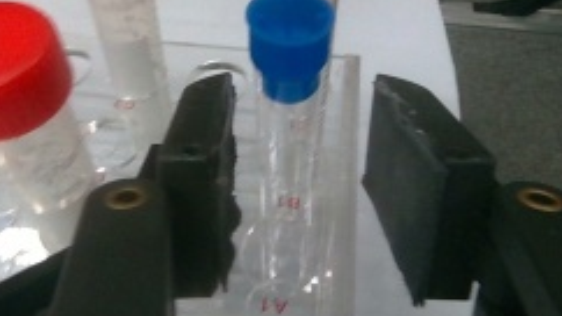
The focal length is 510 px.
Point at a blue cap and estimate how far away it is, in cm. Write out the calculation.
Position in the image: (289, 15)
Endpoints: (249, 46), (328, 46)
Size in pixels = 328 - 249 = 79 px
Actual size ≈ 1.2 cm
Distance = focal length × actual size / size in pixels = 510 × 1.2 / 79 = 7.7 cm
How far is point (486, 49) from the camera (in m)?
1.122
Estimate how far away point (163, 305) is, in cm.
5.2
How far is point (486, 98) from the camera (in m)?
1.032
